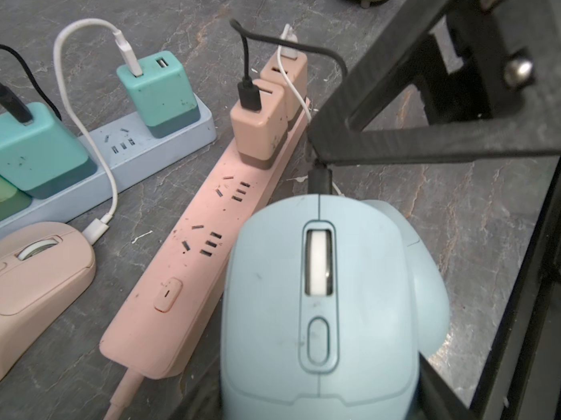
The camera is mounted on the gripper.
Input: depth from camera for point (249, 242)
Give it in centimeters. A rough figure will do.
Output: 9 centimeters from the camera.
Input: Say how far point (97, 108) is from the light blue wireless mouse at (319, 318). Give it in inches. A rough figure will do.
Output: Close to 12 inches.
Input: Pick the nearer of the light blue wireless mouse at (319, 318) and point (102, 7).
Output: I'd say the light blue wireless mouse at (319, 318).
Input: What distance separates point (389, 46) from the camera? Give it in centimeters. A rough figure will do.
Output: The camera is 8 centimeters from point (389, 46).
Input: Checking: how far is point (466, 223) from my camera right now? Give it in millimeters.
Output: The camera is 217 millimeters from point (466, 223).
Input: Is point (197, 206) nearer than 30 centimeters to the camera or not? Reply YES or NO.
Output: YES
